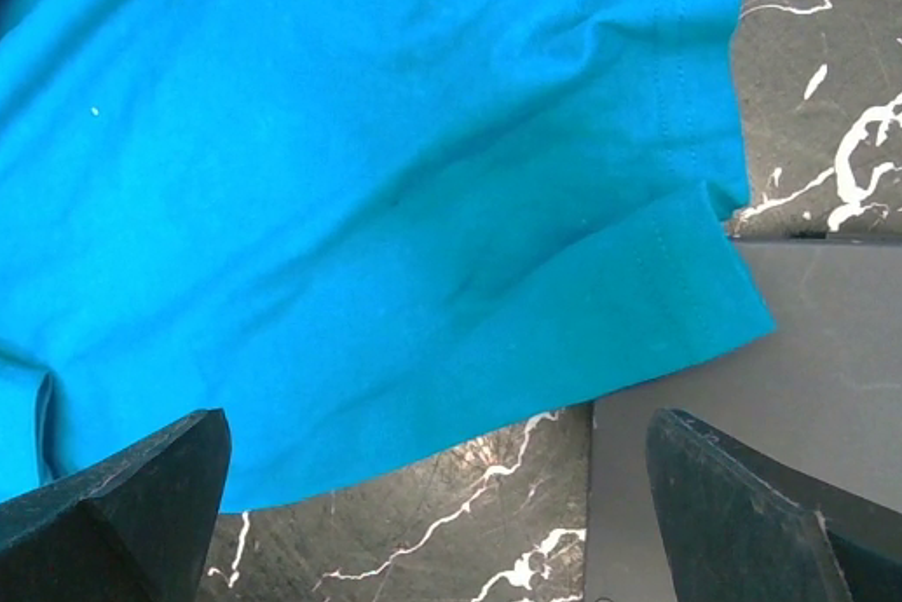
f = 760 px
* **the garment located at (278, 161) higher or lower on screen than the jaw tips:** higher
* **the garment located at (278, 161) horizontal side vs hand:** left
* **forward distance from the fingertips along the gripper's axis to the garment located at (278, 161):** 4.6 in
